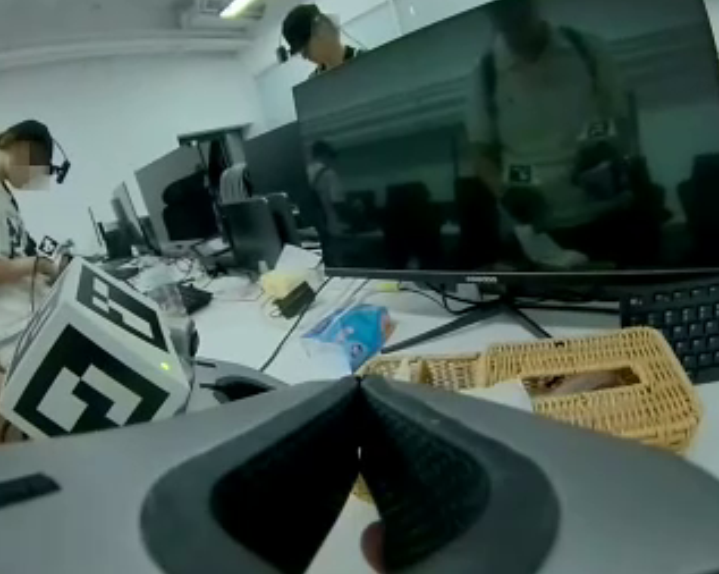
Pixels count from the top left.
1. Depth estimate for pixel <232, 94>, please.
About 156.6 inches.
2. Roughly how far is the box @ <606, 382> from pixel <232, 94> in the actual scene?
roughly 195.4 inches
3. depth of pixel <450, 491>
Roughly 2.8 inches.
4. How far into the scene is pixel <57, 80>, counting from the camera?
About 99.1 inches.
